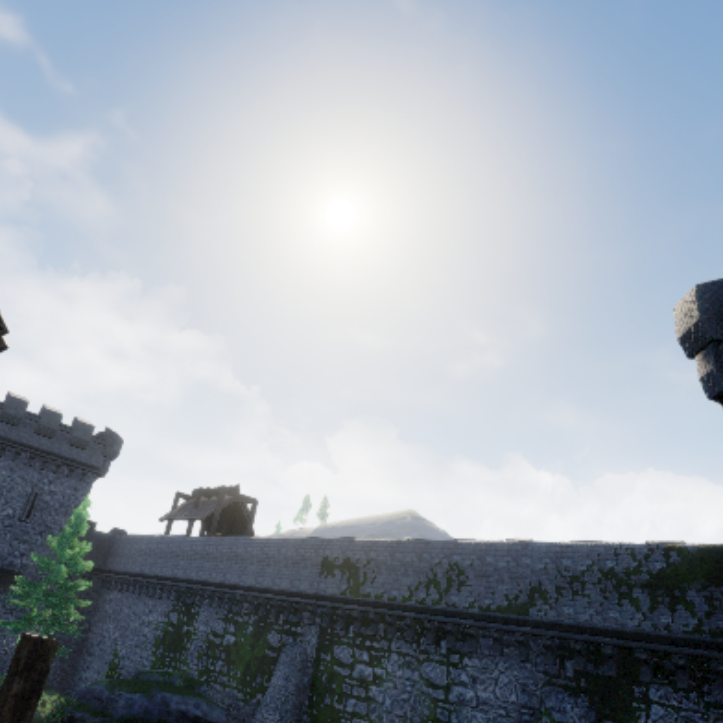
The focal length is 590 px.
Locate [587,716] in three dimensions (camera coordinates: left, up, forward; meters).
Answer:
(-6.69, -10.64, 19.44)

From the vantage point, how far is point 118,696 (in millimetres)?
27789

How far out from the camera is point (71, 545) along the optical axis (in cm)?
3541

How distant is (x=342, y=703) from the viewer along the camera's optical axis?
26.1 m

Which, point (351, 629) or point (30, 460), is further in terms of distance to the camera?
point (30, 460)

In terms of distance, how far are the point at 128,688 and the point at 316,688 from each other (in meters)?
9.00

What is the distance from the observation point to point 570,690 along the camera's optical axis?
20336 mm

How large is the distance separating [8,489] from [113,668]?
13.8 metres

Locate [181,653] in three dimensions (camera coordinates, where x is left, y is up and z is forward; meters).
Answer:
(10.68, -16.86, 35.07)

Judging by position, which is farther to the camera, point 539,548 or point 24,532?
point 24,532

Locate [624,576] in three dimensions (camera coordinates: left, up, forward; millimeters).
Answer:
(-8165, -6682, 20047)

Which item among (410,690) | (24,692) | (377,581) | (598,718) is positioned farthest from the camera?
(377,581)

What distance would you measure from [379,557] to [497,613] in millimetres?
6261

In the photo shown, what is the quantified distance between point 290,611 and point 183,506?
16077 mm

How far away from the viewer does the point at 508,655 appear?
22130 millimetres

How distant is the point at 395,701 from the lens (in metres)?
24.4

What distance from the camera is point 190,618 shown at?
3580cm

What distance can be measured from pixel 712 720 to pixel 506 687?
20.6 ft

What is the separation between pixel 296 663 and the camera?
28151mm

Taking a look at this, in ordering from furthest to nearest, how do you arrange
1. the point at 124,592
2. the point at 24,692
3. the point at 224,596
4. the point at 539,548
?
the point at 124,592 > the point at 224,596 > the point at 539,548 > the point at 24,692

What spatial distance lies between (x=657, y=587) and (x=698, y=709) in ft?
10.1

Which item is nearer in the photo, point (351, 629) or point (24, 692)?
point (24, 692)

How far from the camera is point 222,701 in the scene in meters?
31.2
